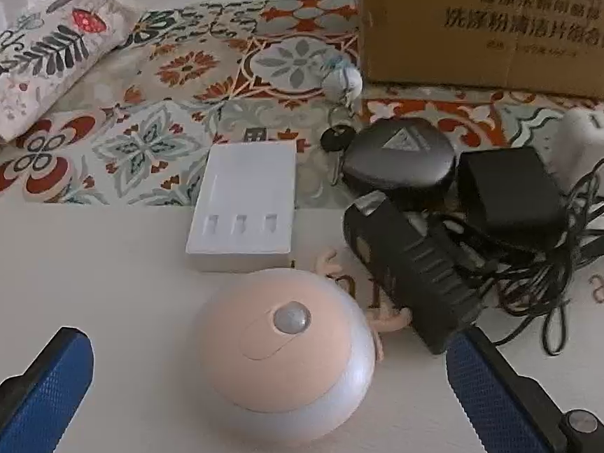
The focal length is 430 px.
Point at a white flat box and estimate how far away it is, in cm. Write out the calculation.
Pixel: (243, 206)
Opposite edges: (195, 203), (295, 206)
Apparent size = √((295 - 195)² + (206 - 203)²) = 100 px
Physical size ≈ 4.9 cm
Depth = focal length · physical size / apparent size = 430 · 4.9 / 100 = 21.1 cm
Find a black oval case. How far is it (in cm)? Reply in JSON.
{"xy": [397, 157], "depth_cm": 20.1}
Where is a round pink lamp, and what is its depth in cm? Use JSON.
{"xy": [285, 357], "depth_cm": 13.6}
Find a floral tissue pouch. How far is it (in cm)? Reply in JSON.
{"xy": [30, 63], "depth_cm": 29.5}
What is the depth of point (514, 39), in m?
0.23
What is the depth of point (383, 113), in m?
0.27
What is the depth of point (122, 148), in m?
0.28
